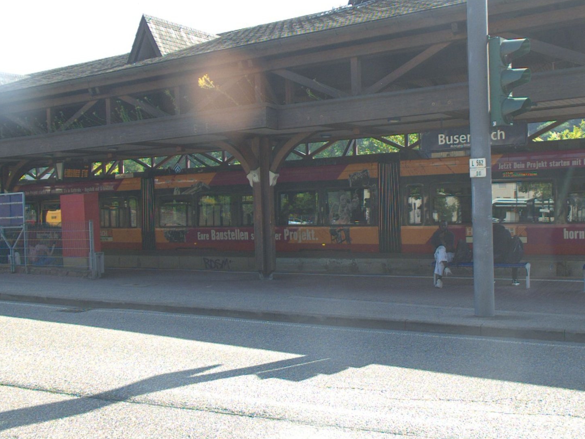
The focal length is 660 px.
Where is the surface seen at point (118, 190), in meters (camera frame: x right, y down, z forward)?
(-7.51, -1.19, 28.85)

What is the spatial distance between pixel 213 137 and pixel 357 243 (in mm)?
9750

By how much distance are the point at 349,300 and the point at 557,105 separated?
4784mm

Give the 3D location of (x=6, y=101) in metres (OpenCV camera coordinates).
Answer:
(-8.06, -3.18, 18.95)

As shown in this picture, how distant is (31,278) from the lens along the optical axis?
17005 mm

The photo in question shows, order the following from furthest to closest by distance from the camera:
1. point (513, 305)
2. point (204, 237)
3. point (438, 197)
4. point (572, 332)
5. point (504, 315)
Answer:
point (204, 237)
point (438, 197)
point (513, 305)
point (504, 315)
point (572, 332)

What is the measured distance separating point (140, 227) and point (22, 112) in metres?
9.03

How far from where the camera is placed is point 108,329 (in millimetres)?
9309

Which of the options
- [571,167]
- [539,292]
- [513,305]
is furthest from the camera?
[571,167]

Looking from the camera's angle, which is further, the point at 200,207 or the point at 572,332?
the point at 200,207

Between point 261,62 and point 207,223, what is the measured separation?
14344 mm

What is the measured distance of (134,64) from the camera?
19018 mm

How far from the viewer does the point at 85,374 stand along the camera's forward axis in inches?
264

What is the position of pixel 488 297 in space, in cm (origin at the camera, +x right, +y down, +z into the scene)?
(334, 127, 1101)

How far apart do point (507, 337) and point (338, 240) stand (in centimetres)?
1479

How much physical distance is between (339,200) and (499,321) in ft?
47.0

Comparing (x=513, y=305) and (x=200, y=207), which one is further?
(x=200, y=207)

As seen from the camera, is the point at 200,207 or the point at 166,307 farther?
the point at 200,207

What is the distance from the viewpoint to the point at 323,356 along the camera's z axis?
721 centimetres

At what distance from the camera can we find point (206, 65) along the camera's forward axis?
49.0 feet

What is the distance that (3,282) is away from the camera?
638 inches

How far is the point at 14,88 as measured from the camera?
2190 cm

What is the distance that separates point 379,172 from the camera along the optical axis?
71.8 feet
